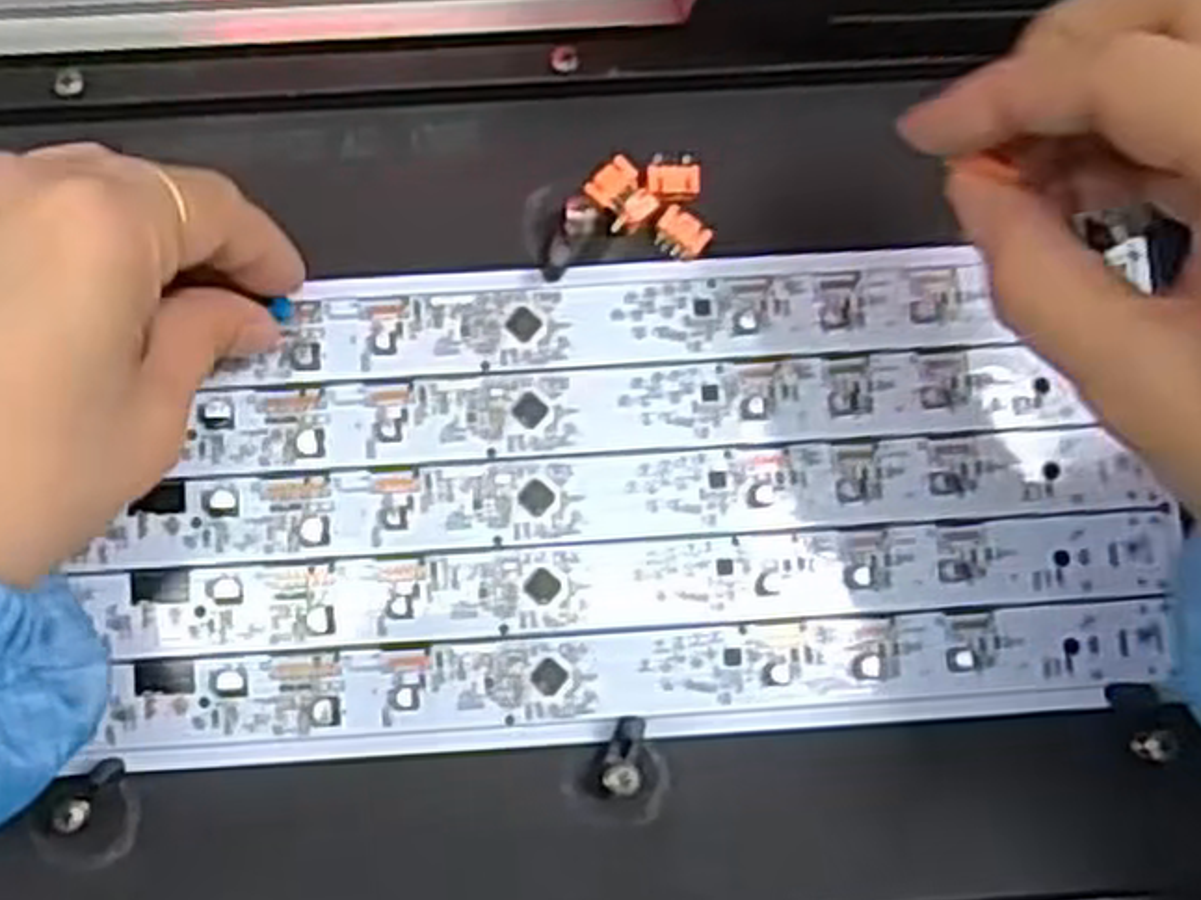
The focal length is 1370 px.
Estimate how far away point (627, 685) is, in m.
0.339
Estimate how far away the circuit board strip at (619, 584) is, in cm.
34.3
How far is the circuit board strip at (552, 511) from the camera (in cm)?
34.6
